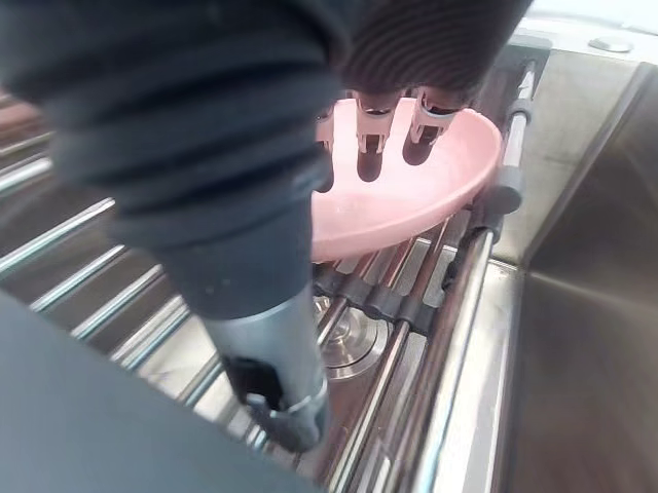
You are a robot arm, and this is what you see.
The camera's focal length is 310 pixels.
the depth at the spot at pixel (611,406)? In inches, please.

The depth is 5.6 inches.

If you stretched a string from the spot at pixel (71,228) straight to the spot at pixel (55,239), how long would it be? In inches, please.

They're about 0.4 inches apart.

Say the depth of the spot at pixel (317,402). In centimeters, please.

Around 7.3 centimeters.

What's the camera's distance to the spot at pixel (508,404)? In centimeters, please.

Somewhere near 25.1 centimeters.

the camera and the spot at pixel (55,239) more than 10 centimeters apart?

Yes

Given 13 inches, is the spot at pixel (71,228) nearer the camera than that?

Yes

